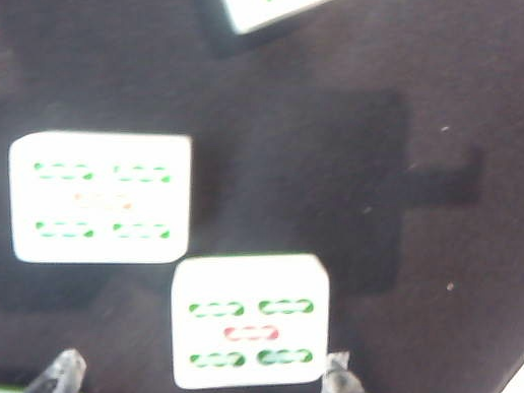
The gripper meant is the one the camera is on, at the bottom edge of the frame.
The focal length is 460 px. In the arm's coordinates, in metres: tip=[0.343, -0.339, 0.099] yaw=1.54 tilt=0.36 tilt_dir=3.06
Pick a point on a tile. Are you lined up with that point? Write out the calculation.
Tile: pixel (250, 321)
Spot straight below the gripper: (208, 306)
Error right in the picture ~ 0.012 m
Error up in the picture ~ -0.005 m
Picture right, in the arm's axes = (cos(yaw), sin(yaw)) = (cos(1.54), sin(1.54)) = (0.031, 1.000)
Picture up, in the arm's axes = (-sin(yaw), cos(yaw)) = (-1.000, 0.031)
Move = error right * picture right + error up * picture up = 0.012 * (0.031, 1.000) + (-0.005) * (-1.000, 0.031) = (0.005, 0.012) m
Goal = tip + move = (0.343, -0.339) + (0.005, 0.012) = (0.348, -0.327) m
Distance to move = sqrt(0.005**2 + 0.012**2) = 0.013 m
Lined up (within 0.02 m)? 0.013 < 0.02, so yes
